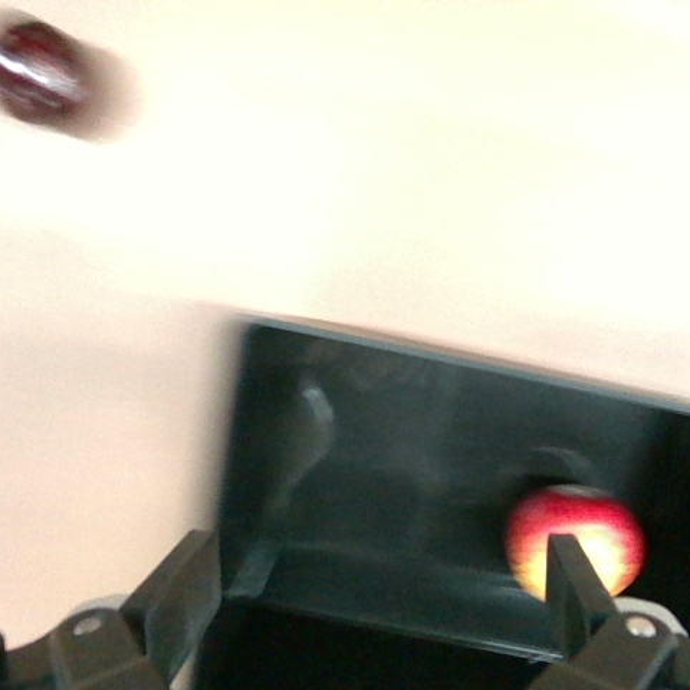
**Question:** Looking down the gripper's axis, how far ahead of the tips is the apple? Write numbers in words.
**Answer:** eighteen centimetres

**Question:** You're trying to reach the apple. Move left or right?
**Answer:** right

